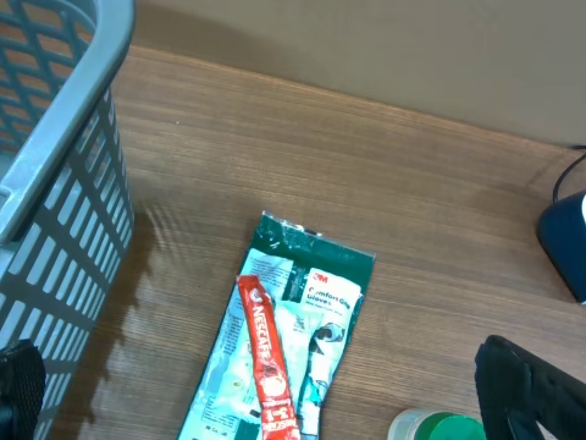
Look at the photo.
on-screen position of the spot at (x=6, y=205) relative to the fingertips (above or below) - Above.
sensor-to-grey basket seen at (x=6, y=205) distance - 0.158 m.
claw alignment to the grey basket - Left: 0.105 m, up: 0.008 m.
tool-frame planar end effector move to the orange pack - Right: 0.007 m, down: 0.233 m.
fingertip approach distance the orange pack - 0.165 m.
